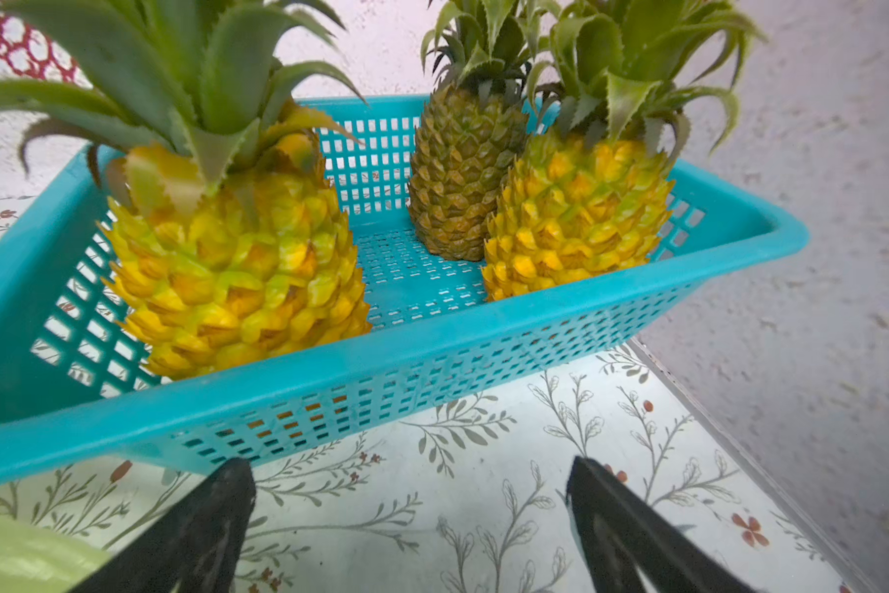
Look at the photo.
How much more forward travel do the fingers need to be level with the teal basket near <39, 357> (centimetres)? Format: JSON

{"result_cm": 2.5}

What forward distance along the gripper's pointing direction separates the fingertips from the pineapple near <240, 285> (centimetres)? Format: JSON

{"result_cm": 3.5}

lateral/vertical alignment correction for the teal basket near <39, 357>
Measure in centimetres. Format: JSON Use signs: + is left and down.

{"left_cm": 12.4, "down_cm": -2.1}

is the pineapple near <240, 285> more right than the gripper fingers
Format: JSON

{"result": false}

